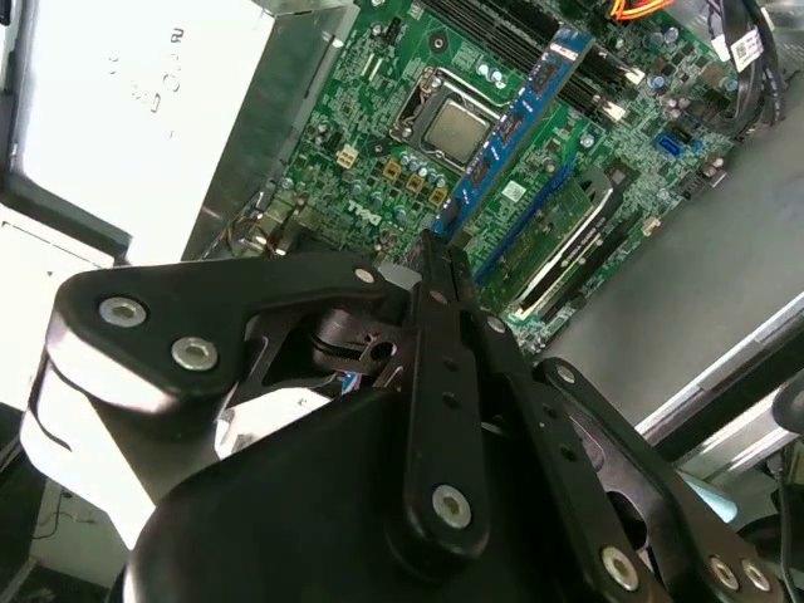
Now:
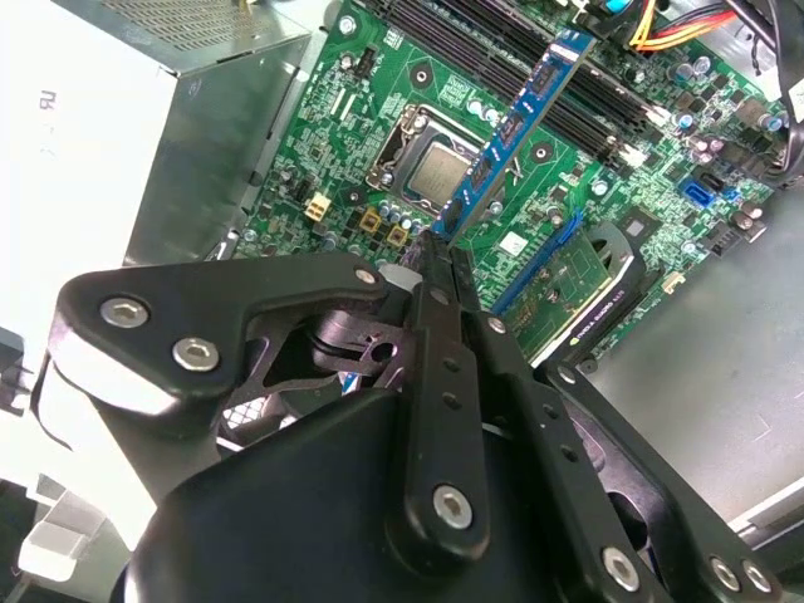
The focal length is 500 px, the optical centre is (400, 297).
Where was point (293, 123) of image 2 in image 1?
[328, 83]
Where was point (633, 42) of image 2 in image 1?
[613, 12]
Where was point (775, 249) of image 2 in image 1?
[733, 191]
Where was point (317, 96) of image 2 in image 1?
[350, 59]
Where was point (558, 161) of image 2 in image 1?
[552, 117]
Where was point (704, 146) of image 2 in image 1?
[673, 103]
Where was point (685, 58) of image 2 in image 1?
[657, 28]
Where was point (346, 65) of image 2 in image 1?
[376, 32]
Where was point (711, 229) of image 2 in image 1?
[682, 178]
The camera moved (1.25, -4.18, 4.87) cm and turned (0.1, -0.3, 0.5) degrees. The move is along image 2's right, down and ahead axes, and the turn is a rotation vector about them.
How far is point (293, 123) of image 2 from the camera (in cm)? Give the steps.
In image 1: (328, 83)
Lens distortion: small
With the camera's turn undone = (328, 83) rotated by (-0.1, 0.3, -0.5) degrees = (329, 85)
Parallax in y = 85 - 123 = -38 px
Pixels from centre = 85 - 297 = -212 px
Depth = (focal length * move down - pixels from centre * move ahead) / parallax = (500 * (-4.18) - (-212) * 4.87) / (-38) = (-2090 - (-1032.44)) / (-38) = -1057.56 / (-38) = 27.8 cm
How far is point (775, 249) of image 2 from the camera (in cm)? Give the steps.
In image 1: (733, 191)
Lens distortion: small
With the camera's turn undone = (733, 191) rotated by (-0.1, 0.3, -0.5) degrees = (736, 189)
Parallax in y = 189 - 249 = -60 px
Pixels from centre = 189 - 297 = -108 px
Depth = (focal length * move down - pixels from centre * move ahead) / parallax = (500 * (-4.18) - (-108) * 4.87) / (-60) = (-2090 - (-525.96)) / (-60) = -1564.04 / (-60) = 26.1 cm
